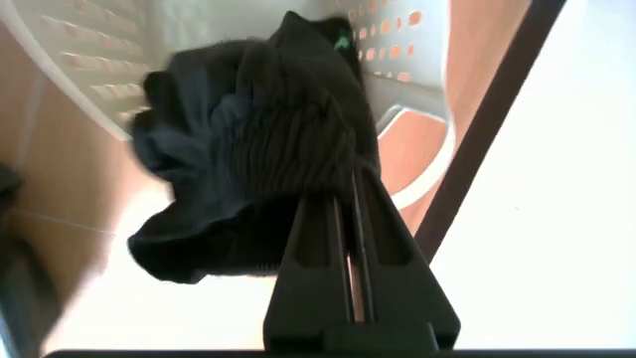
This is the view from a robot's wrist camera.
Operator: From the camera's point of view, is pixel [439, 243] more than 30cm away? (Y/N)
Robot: Y.
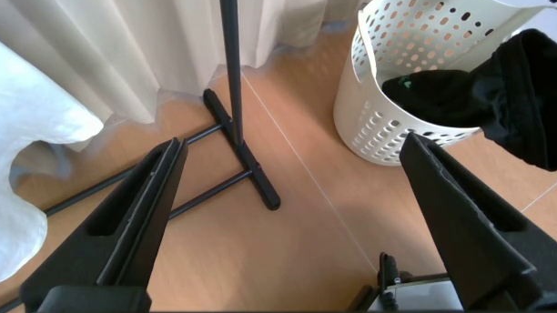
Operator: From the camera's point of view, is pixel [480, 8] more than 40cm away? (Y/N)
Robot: Y.
